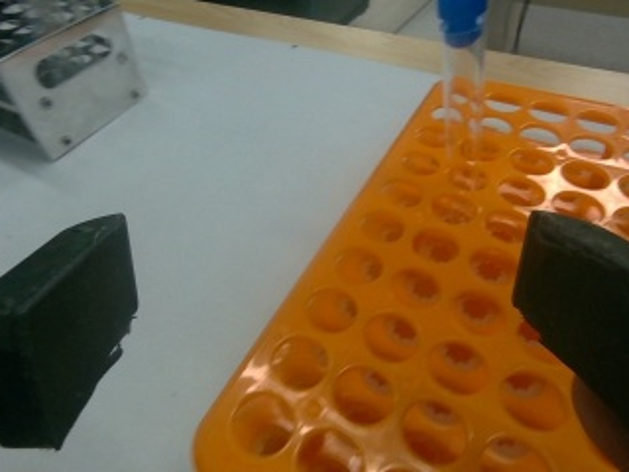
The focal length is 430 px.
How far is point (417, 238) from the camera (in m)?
0.171
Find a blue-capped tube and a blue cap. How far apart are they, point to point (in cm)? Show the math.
Blue-capped tube: at (458, 52), depth: about 14.6 cm
Blue cap: at (464, 22), depth: about 13.8 cm
Offset across the image: about 0.6 cm
Depth offset = 14.6 - 13.8 = 0.8 cm
Straight-line distance = sqrt(offset across the image^2 + depth offset^2) = sqrt(0.6^2 + 0.8^2) = 1.0 cm
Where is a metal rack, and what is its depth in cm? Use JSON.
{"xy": [24, 63], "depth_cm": 26.6}
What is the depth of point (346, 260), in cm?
16.6
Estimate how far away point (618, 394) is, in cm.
6.9
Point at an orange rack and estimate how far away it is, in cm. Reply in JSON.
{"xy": [398, 378], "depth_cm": 13.3}
